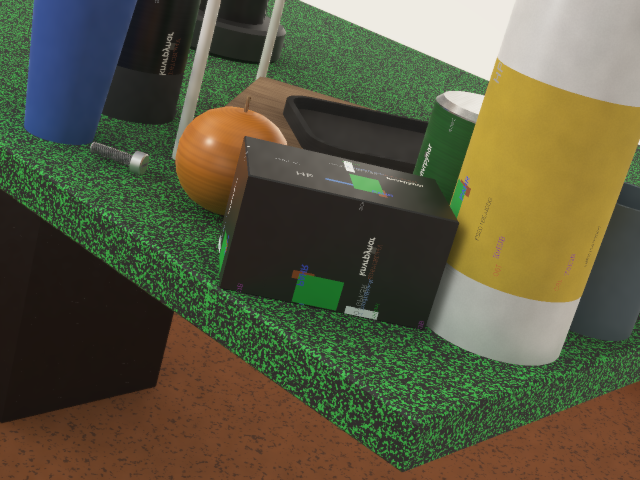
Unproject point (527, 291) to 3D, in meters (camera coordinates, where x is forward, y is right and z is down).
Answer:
(0.645, 0.113, 0.028)

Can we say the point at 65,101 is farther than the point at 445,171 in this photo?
Yes

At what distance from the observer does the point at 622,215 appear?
2.311ft

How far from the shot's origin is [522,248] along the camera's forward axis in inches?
25.07

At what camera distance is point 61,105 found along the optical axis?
31.33 inches

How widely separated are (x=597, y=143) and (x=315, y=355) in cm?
18.4

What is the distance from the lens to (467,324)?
2.159 feet

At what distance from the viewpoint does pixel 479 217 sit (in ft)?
2.117

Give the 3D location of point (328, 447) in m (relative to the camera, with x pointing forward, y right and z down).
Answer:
(2.432, 0.017, 0.427)

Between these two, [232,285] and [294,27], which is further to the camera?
[294,27]

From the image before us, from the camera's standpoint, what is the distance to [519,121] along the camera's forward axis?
62.3cm

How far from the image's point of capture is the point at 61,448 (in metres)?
2.173

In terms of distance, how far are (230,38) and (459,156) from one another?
0.501 metres

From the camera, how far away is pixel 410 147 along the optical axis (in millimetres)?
988

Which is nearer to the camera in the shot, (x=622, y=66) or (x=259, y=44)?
(x=622, y=66)

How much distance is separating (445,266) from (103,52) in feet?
0.932

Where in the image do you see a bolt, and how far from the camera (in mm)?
(133, 162), 782 mm

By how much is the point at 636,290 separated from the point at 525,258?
122 mm
